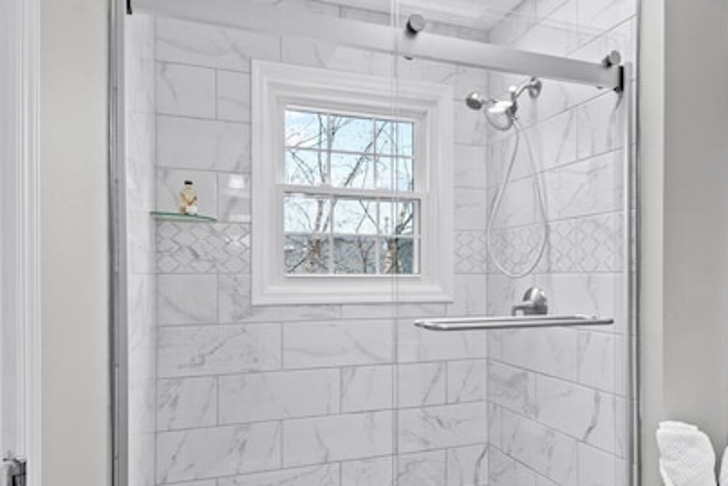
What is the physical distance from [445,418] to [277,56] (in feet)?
5.64

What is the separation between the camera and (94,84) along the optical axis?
1205 millimetres

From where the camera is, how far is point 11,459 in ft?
2.35

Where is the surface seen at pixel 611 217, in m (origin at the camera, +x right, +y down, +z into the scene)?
(0.87, -0.09, 1.73)

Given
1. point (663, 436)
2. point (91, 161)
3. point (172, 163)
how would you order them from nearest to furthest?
point (91, 161), point (663, 436), point (172, 163)

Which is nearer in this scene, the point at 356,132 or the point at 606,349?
the point at 606,349

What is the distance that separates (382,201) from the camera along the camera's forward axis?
1.93 metres

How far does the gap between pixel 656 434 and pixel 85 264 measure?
5.57 feet

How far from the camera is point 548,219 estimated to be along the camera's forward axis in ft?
5.51

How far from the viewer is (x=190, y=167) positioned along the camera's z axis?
223cm

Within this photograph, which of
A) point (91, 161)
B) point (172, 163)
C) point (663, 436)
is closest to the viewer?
point (91, 161)

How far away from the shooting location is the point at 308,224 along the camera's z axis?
7.88 ft

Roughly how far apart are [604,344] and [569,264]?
31 cm

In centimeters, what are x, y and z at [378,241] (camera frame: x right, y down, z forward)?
(8, 0, 233)

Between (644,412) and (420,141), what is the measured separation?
1.20m

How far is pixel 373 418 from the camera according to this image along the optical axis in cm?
235

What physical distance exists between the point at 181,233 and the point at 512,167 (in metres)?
1.38

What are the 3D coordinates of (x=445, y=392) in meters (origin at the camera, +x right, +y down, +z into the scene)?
(0.27, 0.48, 1.58)

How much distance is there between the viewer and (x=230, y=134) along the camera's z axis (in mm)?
2290

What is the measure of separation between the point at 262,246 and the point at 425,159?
960 millimetres

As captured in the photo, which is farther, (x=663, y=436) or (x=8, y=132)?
(x=663, y=436)

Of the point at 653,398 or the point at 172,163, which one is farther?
the point at 172,163

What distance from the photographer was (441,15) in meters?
1.68
